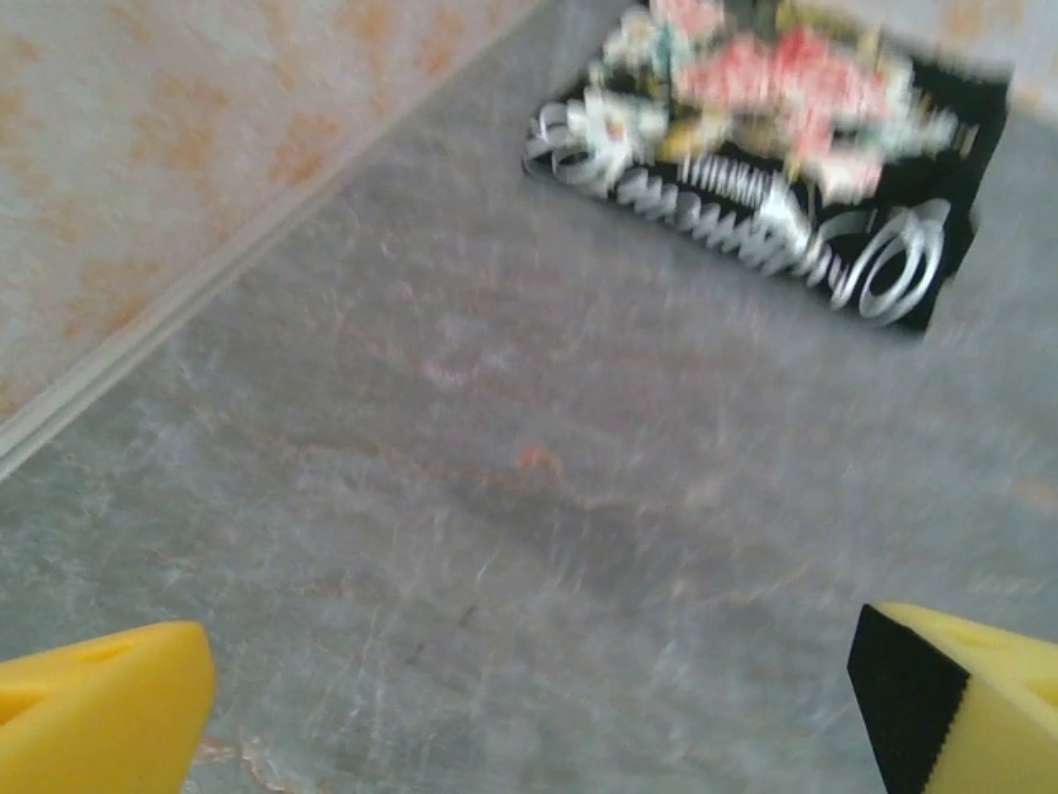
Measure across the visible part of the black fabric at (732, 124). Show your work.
Real size ~ 21.9 cm
Edges: (585, 72), (972, 210)
Size in the image = sqrt((972 - 585)**2 + (210 - 72)**2) = 411 px
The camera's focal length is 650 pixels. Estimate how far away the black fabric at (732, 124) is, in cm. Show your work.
Depth = focal length * real size / size in the image = 650 * 21.9 / 411 = 34.6 cm
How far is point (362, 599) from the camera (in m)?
0.251
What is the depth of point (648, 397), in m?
0.307
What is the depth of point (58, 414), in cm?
27.5
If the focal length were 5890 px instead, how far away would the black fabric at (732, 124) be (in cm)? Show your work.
Depth = focal length * real size / size in the image = 5890 * 21.9 / 411 = 313.8 cm
